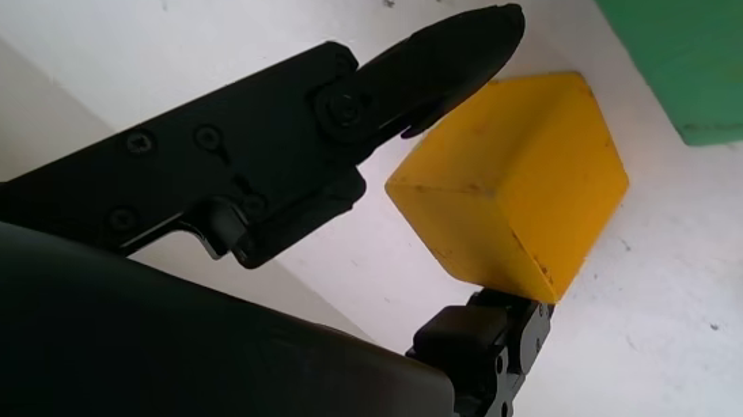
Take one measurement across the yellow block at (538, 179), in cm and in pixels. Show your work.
Actual span ≈ 7.0 cm
Edge pixels: (438, 259), (606, 126)
Span in the image = √((606 − 438)² + (259 − 126)²) = 214 px
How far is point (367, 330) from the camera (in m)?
0.662
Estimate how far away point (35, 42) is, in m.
0.557
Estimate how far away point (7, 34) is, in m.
0.629
